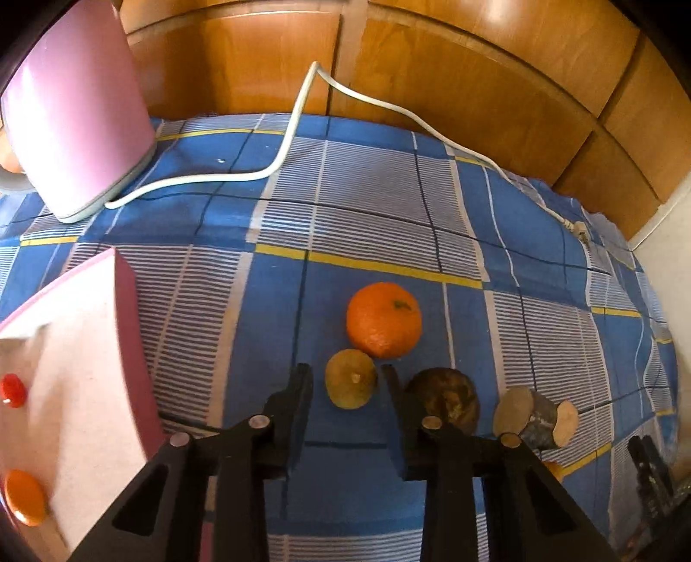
How far is the blue checked cloth at pixel (388, 225) from where the picture was taken (centimeters)? 19.4 centimetres.
Tell me the distance from the viewpoint to the orange at pixel (383, 320). [centimeters] 12.3 centimetres.
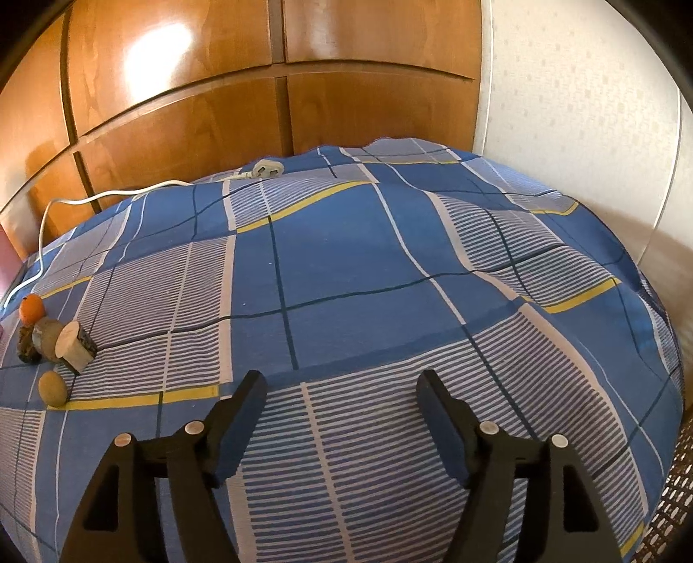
How far is the blue checked cloth at pixel (347, 269) from where the picture was taken (centimeters)? 18.4 centimetres.
Tell me the distance from the viewpoint to the spot at pixel (154, 379). [centimeters] 12.2 centimetres.
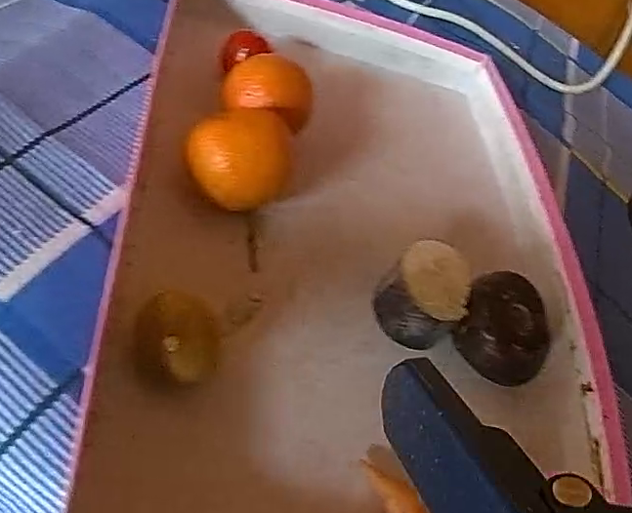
How far is the brownish fruit at pixel (177, 338) from where the picture was taken (centimeters)? 16.6 centimetres.
Tell me the distance from the viewpoint to the pink tray at pixel (331, 268). [centimeters] 23.4 centimetres.
